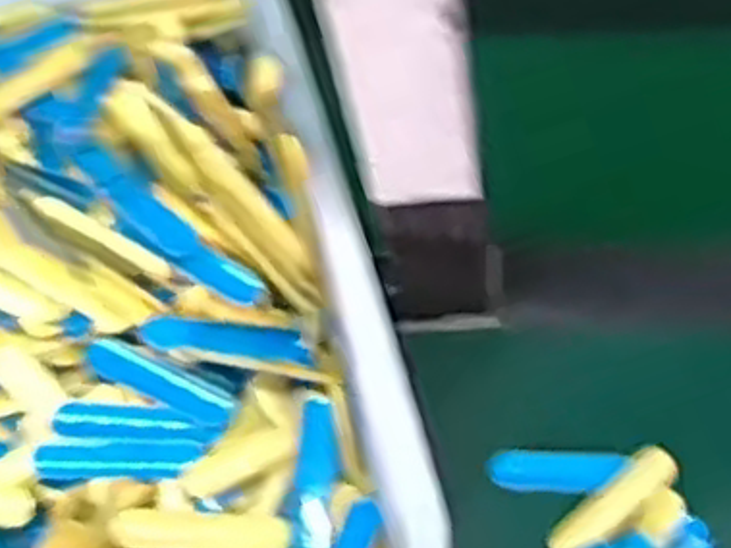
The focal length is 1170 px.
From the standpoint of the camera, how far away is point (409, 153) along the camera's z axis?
1.423ft

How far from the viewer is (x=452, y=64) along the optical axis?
0.397 meters

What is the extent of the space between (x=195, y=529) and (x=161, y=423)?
43 mm

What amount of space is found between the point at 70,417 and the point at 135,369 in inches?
1.15

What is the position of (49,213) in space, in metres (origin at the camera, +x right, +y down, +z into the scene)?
(-0.120, -0.024, 0.502)

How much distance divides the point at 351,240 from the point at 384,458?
91 millimetres

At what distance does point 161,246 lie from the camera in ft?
1.589

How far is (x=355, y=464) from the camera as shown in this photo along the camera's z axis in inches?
18.57

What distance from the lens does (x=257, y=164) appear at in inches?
20.00

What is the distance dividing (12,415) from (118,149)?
11.3 cm

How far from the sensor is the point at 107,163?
50.8cm

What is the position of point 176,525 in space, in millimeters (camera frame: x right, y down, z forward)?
(-68, 95, 464)

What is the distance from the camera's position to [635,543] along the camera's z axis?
0.467m

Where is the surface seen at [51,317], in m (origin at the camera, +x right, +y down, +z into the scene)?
(-0.118, 0.017, 0.493)

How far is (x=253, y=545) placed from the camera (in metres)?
0.462

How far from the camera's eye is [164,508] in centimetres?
46.5

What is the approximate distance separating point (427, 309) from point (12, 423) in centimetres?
17.4

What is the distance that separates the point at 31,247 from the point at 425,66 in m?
0.189
